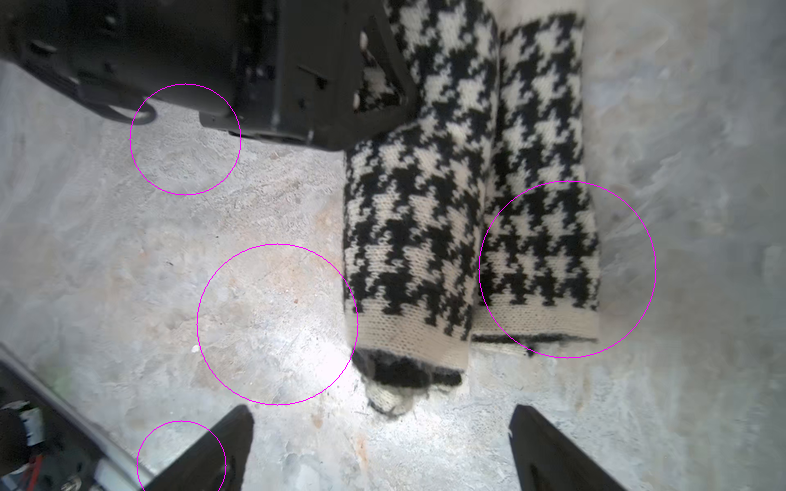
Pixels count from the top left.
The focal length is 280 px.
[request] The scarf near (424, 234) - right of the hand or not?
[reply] Yep
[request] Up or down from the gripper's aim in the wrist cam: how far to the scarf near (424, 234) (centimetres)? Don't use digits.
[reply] Up by four centimetres
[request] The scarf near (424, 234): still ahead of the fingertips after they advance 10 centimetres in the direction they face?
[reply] Nope
